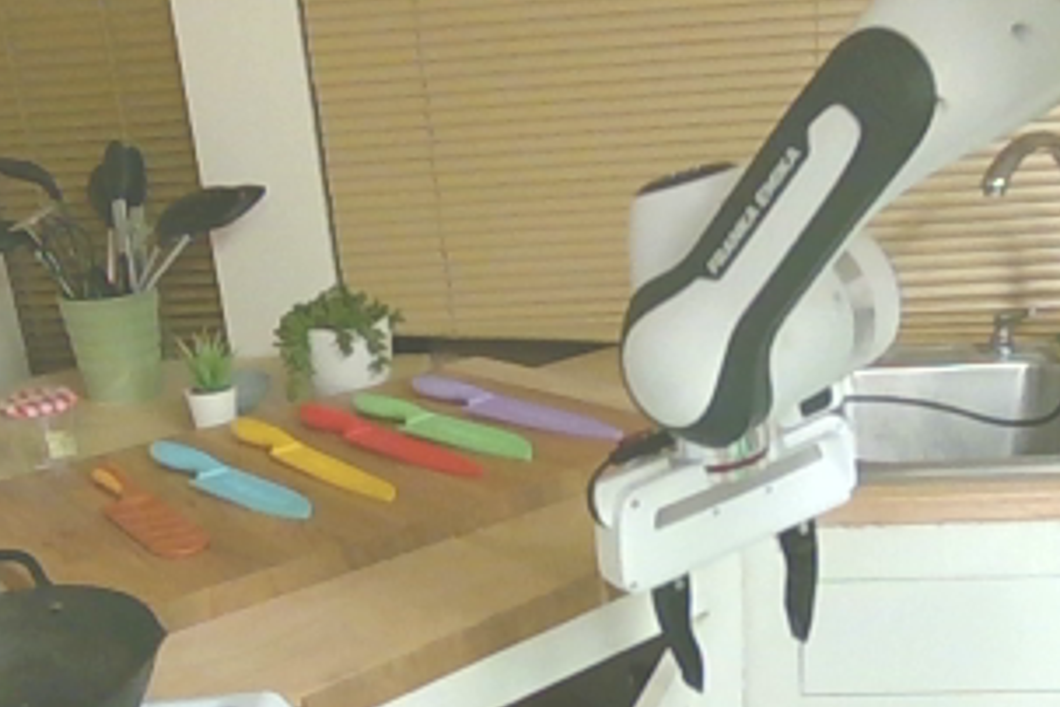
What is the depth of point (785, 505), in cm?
96.6
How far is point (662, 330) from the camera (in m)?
0.75
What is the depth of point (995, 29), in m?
0.61
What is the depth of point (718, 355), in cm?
73.6
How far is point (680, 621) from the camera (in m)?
0.96
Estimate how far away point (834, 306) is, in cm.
78.4
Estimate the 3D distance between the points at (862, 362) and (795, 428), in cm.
11.7
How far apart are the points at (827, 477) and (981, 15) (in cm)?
41.0
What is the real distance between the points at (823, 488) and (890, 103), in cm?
38.5
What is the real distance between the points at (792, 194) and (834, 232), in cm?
2.8
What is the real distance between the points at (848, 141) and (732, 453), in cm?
28.5
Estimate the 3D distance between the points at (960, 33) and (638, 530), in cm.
38.7
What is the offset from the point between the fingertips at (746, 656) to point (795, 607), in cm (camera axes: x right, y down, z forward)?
3.5, -3.6, -0.5
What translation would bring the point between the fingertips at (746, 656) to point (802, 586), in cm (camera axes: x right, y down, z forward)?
4.0, -5.2, -0.8
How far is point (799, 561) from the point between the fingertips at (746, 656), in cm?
8.0
